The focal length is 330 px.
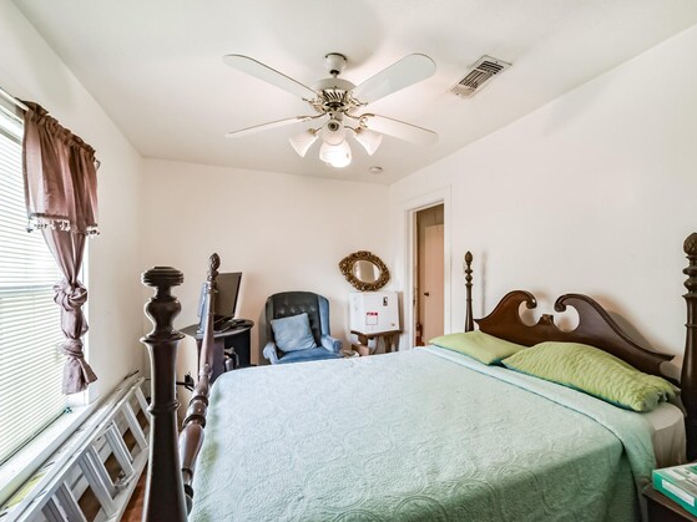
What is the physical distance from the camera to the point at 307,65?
72.1 inches

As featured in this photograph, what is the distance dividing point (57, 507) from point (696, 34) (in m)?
3.58

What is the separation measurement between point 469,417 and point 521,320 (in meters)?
1.25

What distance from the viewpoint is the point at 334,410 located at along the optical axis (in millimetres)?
1450

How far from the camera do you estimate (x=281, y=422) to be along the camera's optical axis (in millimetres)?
1341

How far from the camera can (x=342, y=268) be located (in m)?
4.15

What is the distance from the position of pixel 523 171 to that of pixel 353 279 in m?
2.30

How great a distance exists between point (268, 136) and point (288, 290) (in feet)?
5.83

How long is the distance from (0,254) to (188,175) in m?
2.28

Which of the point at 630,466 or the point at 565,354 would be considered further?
the point at 565,354

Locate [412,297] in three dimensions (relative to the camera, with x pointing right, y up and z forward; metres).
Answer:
(0.78, -0.44, 3.99)

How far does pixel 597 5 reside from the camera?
1.38 metres

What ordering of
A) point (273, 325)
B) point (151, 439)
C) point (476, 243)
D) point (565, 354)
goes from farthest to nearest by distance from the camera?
point (273, 325)
point (476, 243)
point (565, 354)
point (151, 439)

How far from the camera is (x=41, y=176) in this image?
1.57 meters

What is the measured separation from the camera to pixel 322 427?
1.29m

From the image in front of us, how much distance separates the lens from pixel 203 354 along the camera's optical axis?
178 centimetres

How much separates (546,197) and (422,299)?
2257 mm

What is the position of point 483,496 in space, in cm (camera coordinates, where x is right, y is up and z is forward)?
(39, -68, 95)

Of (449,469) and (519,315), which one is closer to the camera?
(449,469)

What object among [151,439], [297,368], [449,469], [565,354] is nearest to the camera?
[151,439]

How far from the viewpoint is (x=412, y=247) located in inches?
158

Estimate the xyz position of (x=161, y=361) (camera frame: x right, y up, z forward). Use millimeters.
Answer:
(-366, -199, 674)

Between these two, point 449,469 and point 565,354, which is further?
point 565,354
